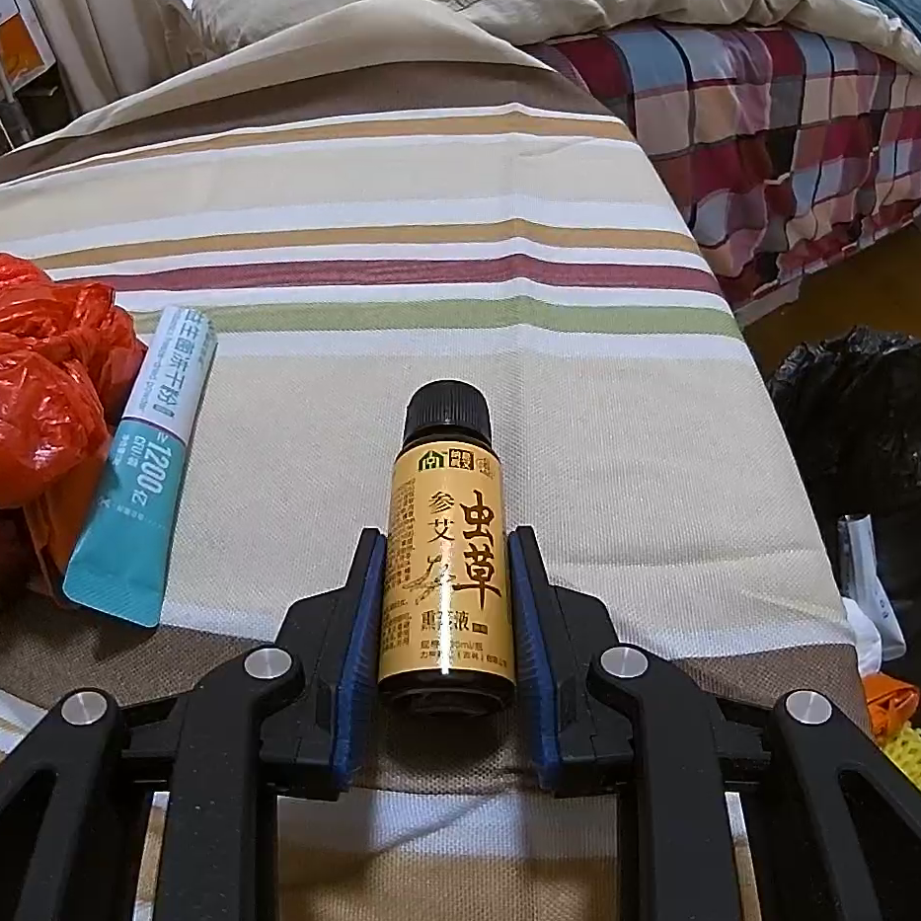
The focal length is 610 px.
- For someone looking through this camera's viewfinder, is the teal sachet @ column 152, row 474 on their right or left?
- left
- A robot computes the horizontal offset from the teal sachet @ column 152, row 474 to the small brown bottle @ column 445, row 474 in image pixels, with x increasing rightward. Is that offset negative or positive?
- positive
